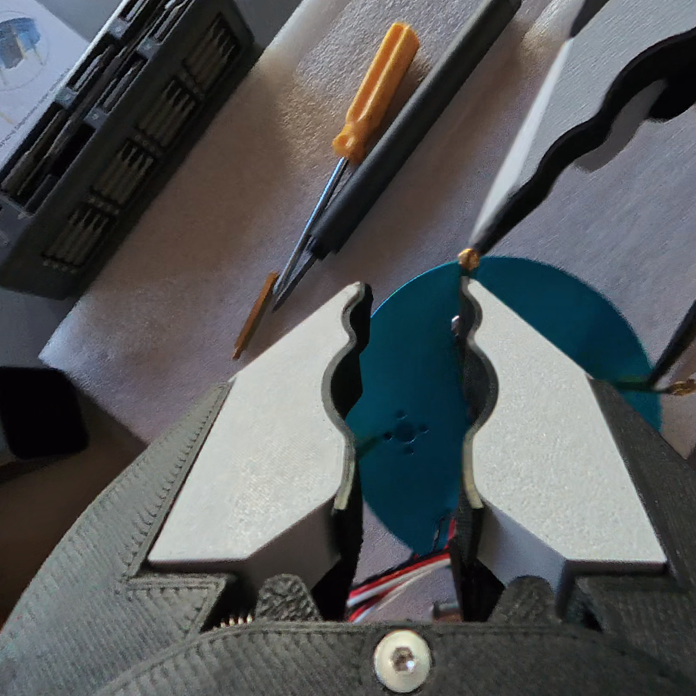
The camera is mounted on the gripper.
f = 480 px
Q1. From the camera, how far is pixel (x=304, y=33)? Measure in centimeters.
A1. 24.7 cm.

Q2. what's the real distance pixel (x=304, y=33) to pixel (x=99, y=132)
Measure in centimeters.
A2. 11.1 cm.

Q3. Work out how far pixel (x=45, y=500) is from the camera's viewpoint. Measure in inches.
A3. 10.4 in.

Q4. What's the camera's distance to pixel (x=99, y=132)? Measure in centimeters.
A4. 22.7 cm.

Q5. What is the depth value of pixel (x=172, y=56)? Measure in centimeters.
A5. 22.7 cm.

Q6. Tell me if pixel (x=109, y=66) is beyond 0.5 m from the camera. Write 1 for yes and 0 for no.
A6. 0

